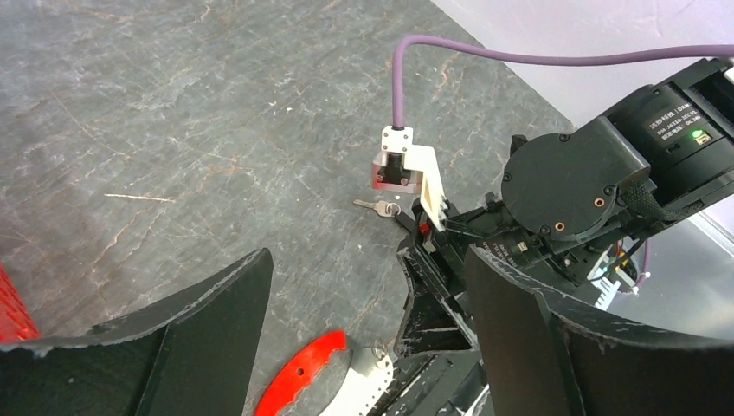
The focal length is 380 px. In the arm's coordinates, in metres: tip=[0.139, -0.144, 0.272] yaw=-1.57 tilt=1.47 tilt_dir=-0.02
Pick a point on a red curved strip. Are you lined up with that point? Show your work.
Red curved strip: at (294, 379)
Spot straight below the gripper: (294, 374)
Gap right in the picture ≈ 0.000 m
Gap up in the picture ≈ -0.005 m
Picture right, in the arm's axes = (cos(yaw), sin(yaw)) = (cos(-1.57), sin(-1.57)) = (0.001, -1.000)
Picture up, in the arm's axes = (-sin(yaw), cos(yaw)) = (1.000, 0.001)
Move = gap right × picture right + gap up × picture up = 0.000 × (0.001, -1.000) + (-0.005) × (1.000, 0.001) = (-0.005, 0.000) m
Target = tip + move = (0.139, -0.144) + (-0.005, 0.000) = (0.134, -0.144) m
Distance to move = √((-0.005)² + 0.000²) = 0.005 m
Lined up (within 0.02 m)? 0.005 < 0.02, so yes
